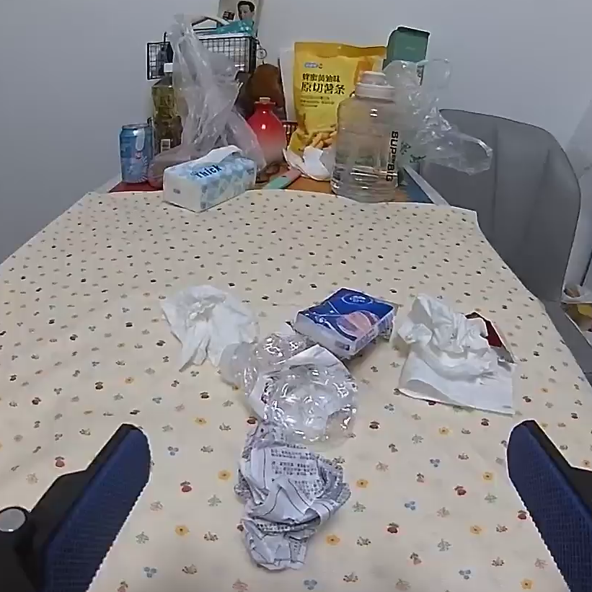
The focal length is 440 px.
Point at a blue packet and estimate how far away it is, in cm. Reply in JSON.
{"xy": [345, 320], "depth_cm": 34.1}
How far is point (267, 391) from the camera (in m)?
0.303
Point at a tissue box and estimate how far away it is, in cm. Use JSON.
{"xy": [208, 179], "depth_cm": 63.9}
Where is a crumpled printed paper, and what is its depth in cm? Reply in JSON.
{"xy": [288, 493], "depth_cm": 20.6}
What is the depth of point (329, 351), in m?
0.328
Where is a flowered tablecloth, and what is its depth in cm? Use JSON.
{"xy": [52, 302], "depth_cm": 41.4}
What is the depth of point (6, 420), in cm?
26.8
